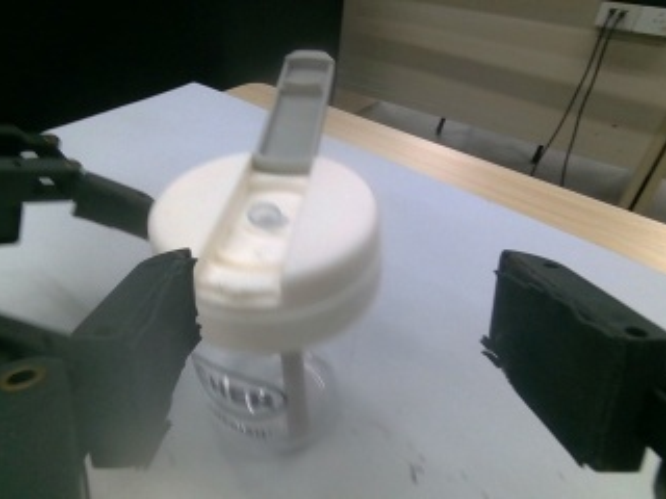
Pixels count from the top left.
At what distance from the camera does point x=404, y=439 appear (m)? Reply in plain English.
Point x=404, y=439 appears at a camera distance of 0.211 m.

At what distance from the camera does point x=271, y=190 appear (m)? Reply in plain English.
Point x=271, y=190 appears at a camera distance of 0.159 m.

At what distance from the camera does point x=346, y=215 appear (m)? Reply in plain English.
Point x=346, y=215 appears at a camera distance of 0.148 m.

